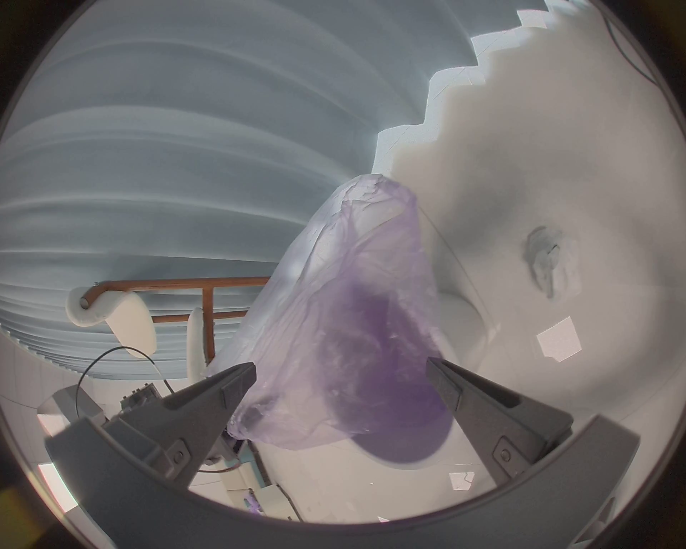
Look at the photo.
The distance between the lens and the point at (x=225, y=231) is 475 mm.
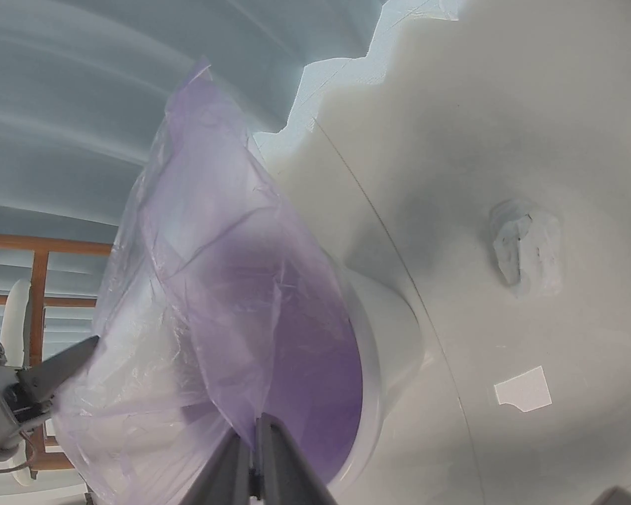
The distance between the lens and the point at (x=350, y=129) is 437 mm.
